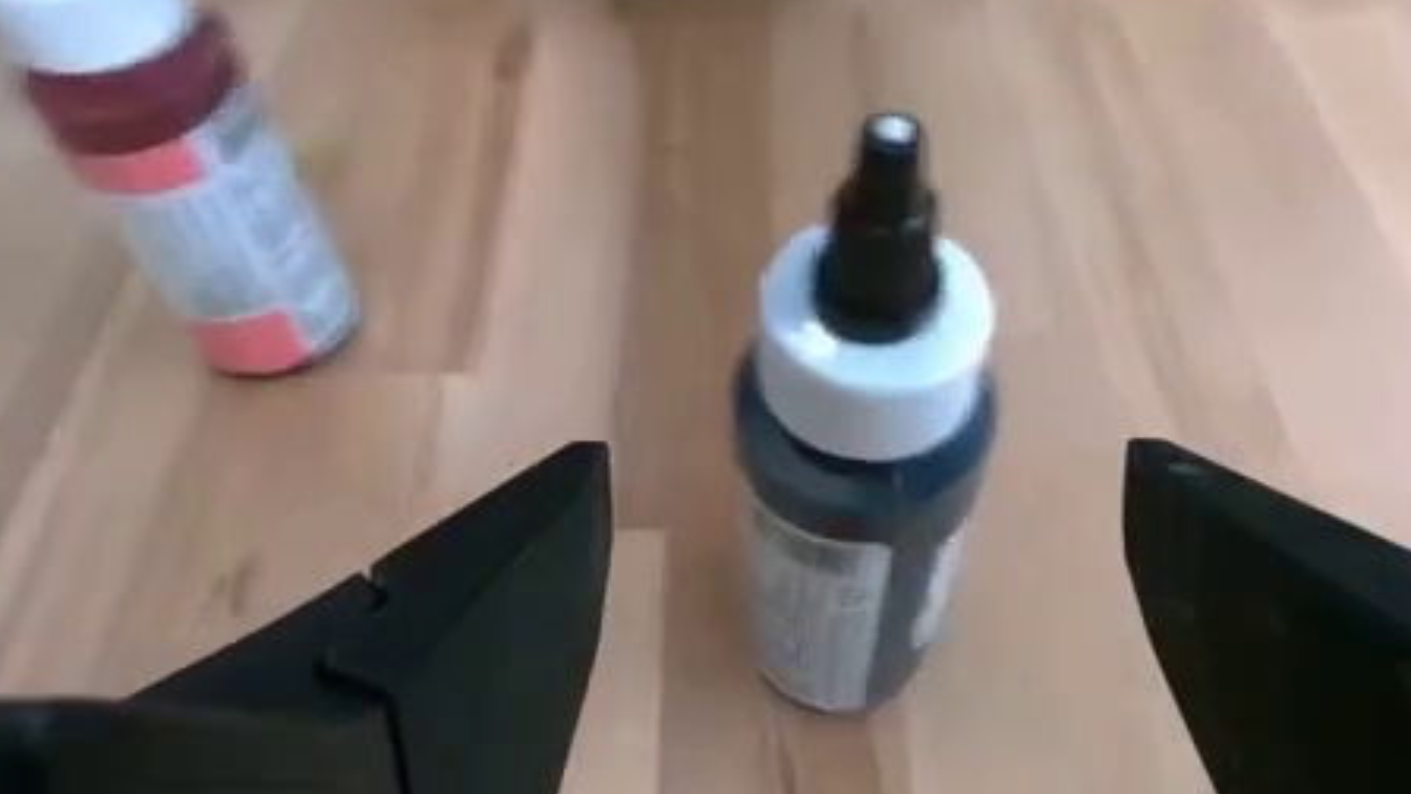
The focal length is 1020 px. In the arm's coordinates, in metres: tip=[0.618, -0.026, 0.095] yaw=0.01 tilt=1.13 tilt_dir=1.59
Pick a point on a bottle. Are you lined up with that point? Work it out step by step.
Bottle: pixel (867, 392)
Going straight down, the gripper lands at: (859, 778)
Offset right in the image ≈ -0.002 m
Offset up in the image ≈ 0.008 m
Image right, in the arm's axes = (cos(yaw), sin(yaw)) = (cos(0.01), sin(0.01)) = (1.000, 0.010)
Image up, in the arm's axes = (-sin(yaw), cos(yaw)) = (-0.010, 1.000)
Move = offset right * image right + offset up * image up = -0.002 * (1.000, 0.010) + 0.008 * (-0.010, 1.000) = (-0.002, 0.008) m
Target = tip + move = (0.618, -0.026) + (-0.002, 0.008) = (0.616, -0.018) m
Length of the move = sqrt((-0.002)^2 + 0.008^2) = 0.008 m
Lined up (within 0.02 m)? 0.008 < 0.02, so yes
